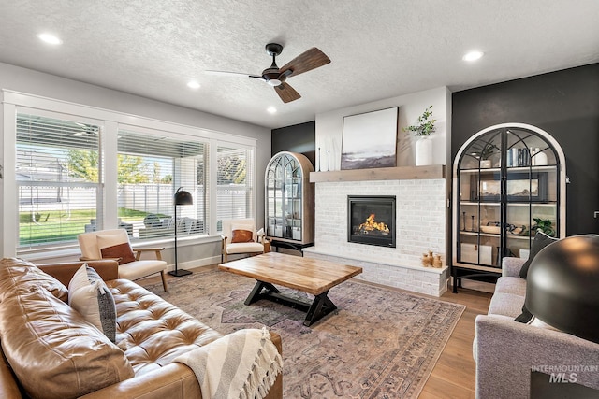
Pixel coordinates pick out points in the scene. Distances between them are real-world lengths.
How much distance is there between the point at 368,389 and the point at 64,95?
4506mm

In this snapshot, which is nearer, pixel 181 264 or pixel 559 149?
pixel 559 149

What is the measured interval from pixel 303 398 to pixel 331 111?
414 cm

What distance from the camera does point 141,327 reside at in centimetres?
180

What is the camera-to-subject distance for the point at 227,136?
17.7ft

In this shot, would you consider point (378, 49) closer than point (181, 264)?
Yes

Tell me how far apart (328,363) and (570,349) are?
4.71ft

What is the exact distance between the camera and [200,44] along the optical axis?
8.90ft

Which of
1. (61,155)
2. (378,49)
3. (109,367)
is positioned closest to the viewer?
(109,367)

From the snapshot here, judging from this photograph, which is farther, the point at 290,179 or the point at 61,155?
the point at 290,179

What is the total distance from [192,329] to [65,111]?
3418mm

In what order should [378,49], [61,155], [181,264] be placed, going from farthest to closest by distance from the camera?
1. [181,264]
2. [61,155]
3. [378,49]

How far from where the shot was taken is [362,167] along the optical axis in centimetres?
443

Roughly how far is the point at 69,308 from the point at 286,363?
4.77 ft

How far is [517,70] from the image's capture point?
10.7ft

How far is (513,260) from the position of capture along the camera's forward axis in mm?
2832

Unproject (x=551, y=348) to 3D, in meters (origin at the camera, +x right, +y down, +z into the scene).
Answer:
(1.14, 0.67, 1.30)

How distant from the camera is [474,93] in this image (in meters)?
3.80

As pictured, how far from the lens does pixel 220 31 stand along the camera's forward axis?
2.50 metres

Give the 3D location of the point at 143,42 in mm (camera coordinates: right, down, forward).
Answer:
(-1448, -1461, 2672)

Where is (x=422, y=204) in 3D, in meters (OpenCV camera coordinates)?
(1.68, 0.06, 3.92)

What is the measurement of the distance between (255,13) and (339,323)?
2.81 m

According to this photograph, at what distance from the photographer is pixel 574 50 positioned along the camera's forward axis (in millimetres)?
2828
